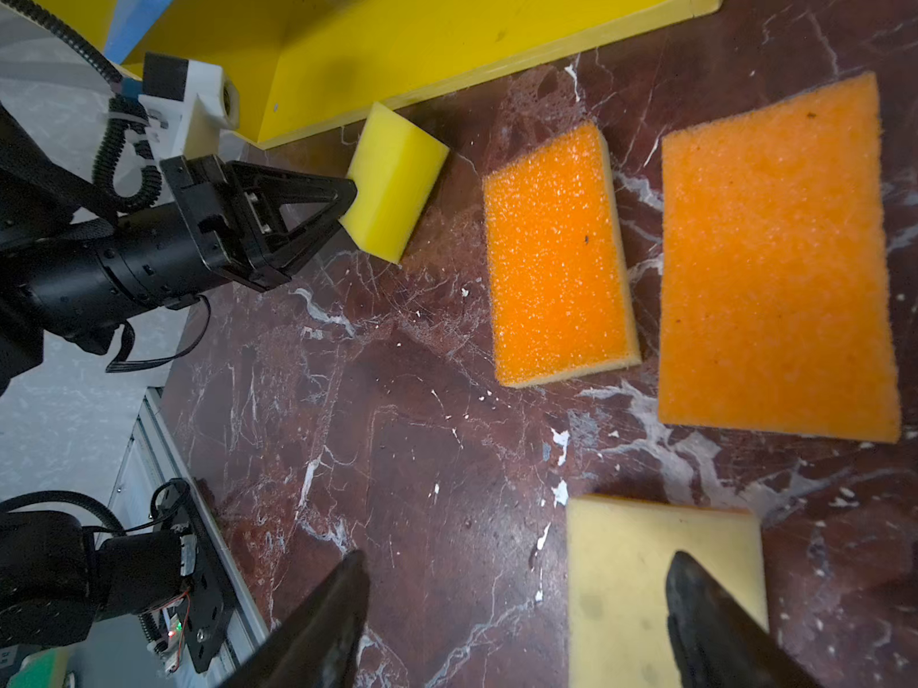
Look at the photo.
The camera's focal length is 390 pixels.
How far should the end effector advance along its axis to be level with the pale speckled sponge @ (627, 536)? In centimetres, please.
3.9
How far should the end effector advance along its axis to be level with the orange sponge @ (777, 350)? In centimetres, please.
5.6
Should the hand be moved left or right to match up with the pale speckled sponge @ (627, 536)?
right
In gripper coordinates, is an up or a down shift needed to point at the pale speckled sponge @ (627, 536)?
down
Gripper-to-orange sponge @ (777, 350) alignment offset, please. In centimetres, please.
right 9.3, up 2.7
